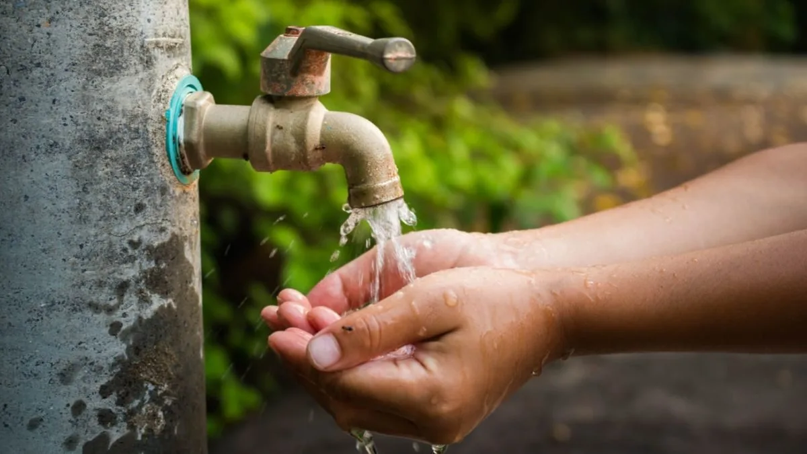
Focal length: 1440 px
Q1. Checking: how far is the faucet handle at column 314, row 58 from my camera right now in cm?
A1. Close to 64.3 cm.

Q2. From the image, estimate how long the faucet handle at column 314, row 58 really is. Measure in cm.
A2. Best guess, 6.8 cm.

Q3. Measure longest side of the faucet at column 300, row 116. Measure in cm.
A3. Roughly 10.7 cm at its longest.

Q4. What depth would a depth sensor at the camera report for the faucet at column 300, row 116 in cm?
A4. Estimated at 64.7 cm.

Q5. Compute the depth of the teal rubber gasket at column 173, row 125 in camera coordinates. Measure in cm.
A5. 63.4 cm, roughly.

